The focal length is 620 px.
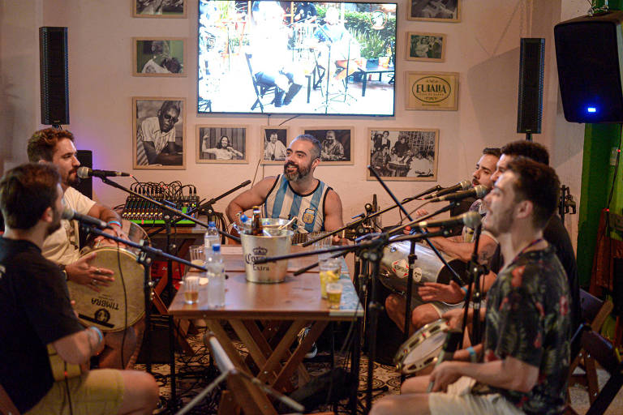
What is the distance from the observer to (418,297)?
3.87 meters

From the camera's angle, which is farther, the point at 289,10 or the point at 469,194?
the point at 289,10

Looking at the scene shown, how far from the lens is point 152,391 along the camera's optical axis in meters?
2.55

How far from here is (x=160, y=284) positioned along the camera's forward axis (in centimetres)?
468

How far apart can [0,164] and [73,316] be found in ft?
10.0

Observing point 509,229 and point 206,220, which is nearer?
point 509,229

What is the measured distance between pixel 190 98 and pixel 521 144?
10.2ft

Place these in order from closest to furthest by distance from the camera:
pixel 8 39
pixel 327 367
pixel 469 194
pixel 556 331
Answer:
pixel 556 331
pixel 469 194
pixel 327 367
pixel 8 39

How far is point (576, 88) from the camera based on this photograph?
4617 millimetres

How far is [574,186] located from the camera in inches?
201

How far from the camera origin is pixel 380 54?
537cm

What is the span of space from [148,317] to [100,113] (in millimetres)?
2841

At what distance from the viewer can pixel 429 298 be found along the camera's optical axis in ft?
10.2

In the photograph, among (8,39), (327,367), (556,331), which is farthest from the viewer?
(8,39)

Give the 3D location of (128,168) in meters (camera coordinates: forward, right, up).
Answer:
(5.40, -1.59, 0.34)

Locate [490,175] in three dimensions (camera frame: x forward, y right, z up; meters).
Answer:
(4.08, 1.18, 0.21)

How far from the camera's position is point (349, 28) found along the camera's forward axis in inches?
210

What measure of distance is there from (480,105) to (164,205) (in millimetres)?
3321

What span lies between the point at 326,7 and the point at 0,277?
12.6 feet

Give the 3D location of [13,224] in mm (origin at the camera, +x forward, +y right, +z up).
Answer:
(2297, -1103, -62)

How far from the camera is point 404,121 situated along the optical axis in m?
5.50

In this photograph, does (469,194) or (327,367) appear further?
(327,367)

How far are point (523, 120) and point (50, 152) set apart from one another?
136 inches
